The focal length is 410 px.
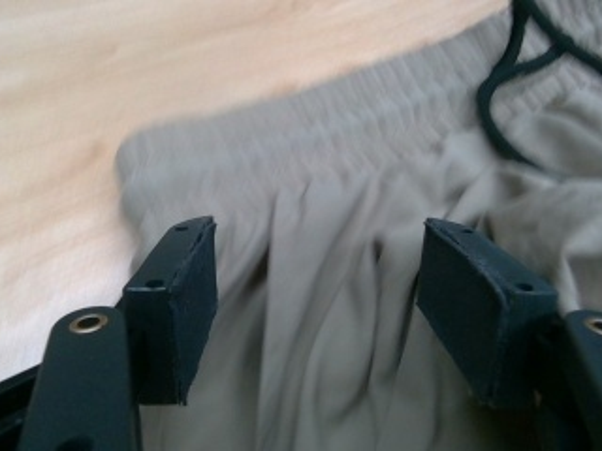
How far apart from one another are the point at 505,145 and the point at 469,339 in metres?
0.131

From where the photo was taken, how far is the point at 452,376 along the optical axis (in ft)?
0.344

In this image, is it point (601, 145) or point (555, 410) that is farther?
point (601, 145)

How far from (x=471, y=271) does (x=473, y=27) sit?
0.651ft

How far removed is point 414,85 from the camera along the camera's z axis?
0.200 meters

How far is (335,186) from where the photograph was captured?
0.165 meters

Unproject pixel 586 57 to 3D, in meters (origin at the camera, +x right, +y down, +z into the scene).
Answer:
(0.148, -0.088, 0.219)

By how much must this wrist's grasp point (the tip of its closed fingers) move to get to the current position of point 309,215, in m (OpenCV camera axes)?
(0.000, -0.011, 0.038)

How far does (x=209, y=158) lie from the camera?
16.3 cm

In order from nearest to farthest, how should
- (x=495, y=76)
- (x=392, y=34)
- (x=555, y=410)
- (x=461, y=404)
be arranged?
(x=555, y=410) → (x=461, y=404) → (x=495, y=76) → (x=392, y=34)

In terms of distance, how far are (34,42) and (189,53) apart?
77 millimetres

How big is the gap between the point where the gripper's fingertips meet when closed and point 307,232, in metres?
0.032

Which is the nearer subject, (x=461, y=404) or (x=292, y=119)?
(x=461, y=404)

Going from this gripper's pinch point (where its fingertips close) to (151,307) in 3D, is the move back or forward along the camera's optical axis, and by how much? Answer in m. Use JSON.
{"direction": "back", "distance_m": 0.046}

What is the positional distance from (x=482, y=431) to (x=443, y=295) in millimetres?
38

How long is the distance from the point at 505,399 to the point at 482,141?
0.465 ft

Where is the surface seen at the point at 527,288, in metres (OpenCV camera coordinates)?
(0.038, 0.011, 0.071)

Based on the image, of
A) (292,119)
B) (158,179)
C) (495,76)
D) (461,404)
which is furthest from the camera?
(495,76)

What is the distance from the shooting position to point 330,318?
118 millimetres

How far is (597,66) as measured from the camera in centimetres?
21.7

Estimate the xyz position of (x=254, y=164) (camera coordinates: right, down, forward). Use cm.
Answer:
(-1.9, -2.5, 16.6)

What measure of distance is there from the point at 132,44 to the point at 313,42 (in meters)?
0.093

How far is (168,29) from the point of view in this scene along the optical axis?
0.211 meters

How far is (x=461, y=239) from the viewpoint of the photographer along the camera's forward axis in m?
0.088

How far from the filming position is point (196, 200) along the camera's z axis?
153mm

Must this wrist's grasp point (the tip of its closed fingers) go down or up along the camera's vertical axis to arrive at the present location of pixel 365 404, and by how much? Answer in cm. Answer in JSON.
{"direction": "down", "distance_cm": 3.8}

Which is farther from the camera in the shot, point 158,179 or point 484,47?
point 484,47
